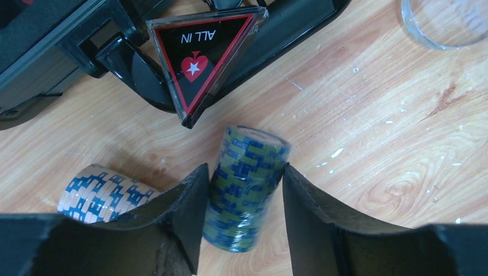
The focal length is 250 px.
<question>what sideways move puts the gripper in line with the briefcase @ (39, 58)?</question>
<answer>0.094 m to the left</answer>
<question>Still short of the briefcase @ (39, 58) after the jaws advance 0.05 m straight ahead?</question>
<answer>no</answer>
